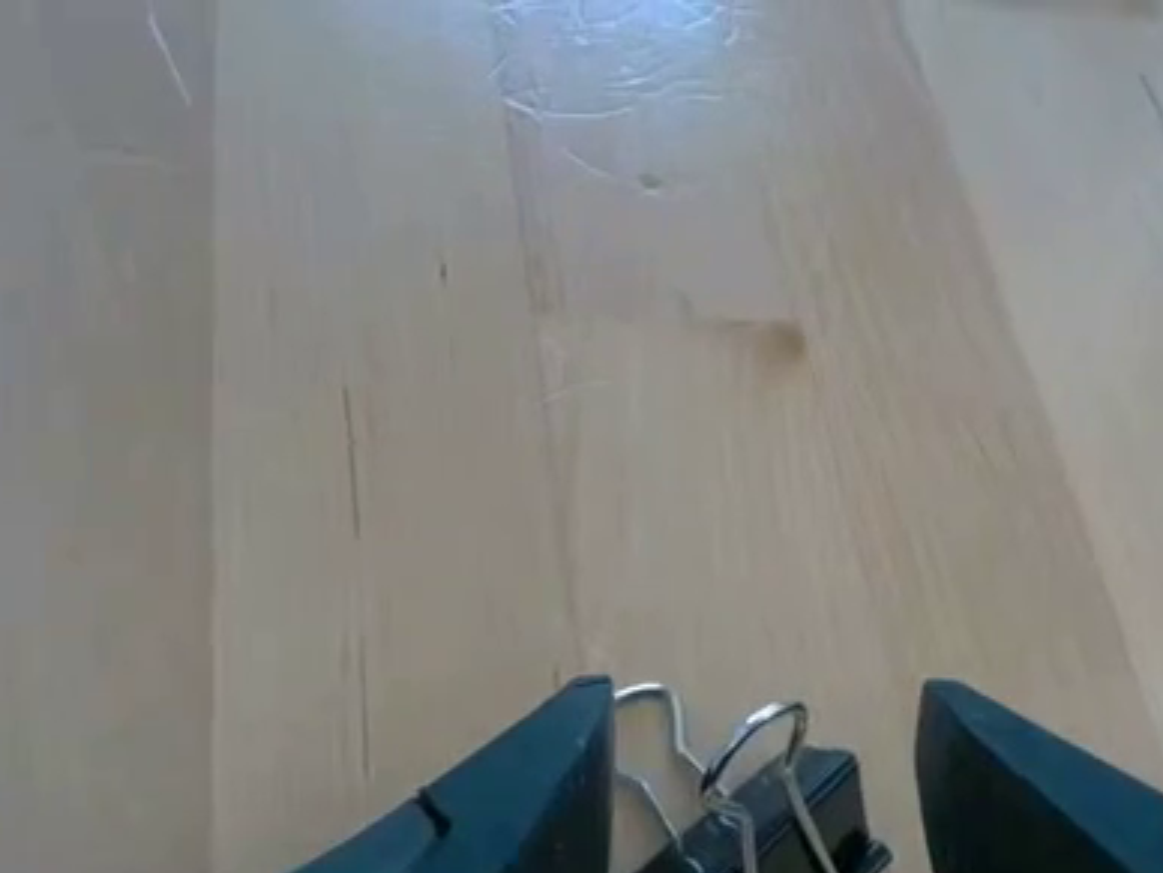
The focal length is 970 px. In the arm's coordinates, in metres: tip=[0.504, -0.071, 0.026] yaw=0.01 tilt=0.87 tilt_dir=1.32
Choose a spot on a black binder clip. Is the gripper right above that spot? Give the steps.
Black binder clip: at (747, 865)
Spot straight below the gripper: (691, 778)
Error right in the picture: about 0.003 m
Error up in the picture: about -0.013 m
Picture right, in the arm's axes = (cos(yaw), sin(yaw)) = (cos(0.01), sin(0.01)) = (1.000, 0.010)
Picture up, in the arm's axes = (-sin(yaw), cos(yaw)) = (-0.010, 1.000)
Move = error right * picture right + error up * picture up = 0.003 * (1.000, 0.010) + (-0.013) * (-0.010, 1.000) = (0.003, -0.013) m
New position = tip + move = (0.504, -0.071) + (0.003, -0.013) = (0.507, -0.084) m
Distance to move = sqrt(0.003^2 + (-0.013)^2) = 0.013 m
Lined up (within 0.02 m)? 0.013 < 0.02, so yes
